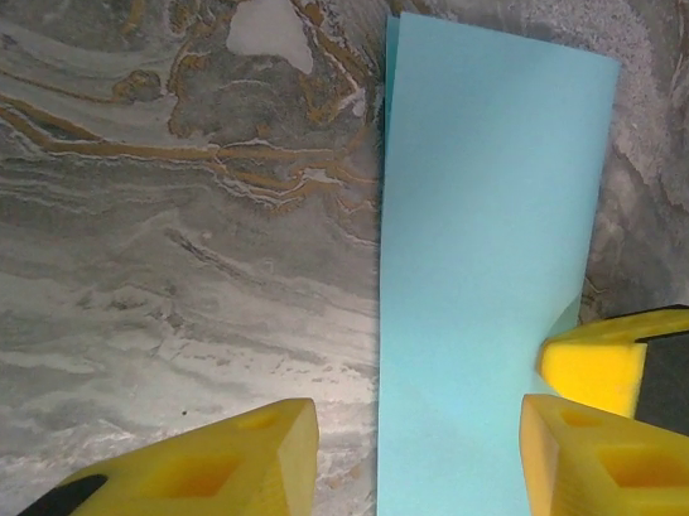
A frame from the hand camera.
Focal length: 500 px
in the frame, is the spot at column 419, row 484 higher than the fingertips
No.
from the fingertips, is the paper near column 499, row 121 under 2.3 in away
No.
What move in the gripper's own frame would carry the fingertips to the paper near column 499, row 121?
Right by 1.1 in, then up by 1.4 in, then forward by 3.9 in.
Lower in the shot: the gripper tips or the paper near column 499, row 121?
The gripper tips.
